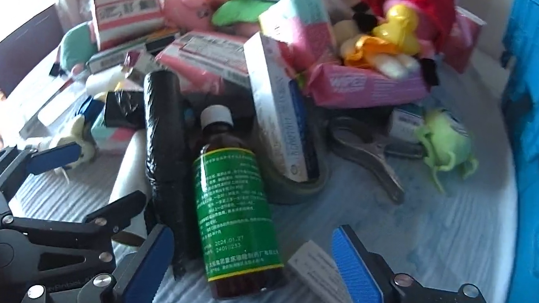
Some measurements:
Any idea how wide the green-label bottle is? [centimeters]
4.6
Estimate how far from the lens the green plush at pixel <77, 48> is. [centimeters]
33.9
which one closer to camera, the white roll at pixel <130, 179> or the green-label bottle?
green-label bottle
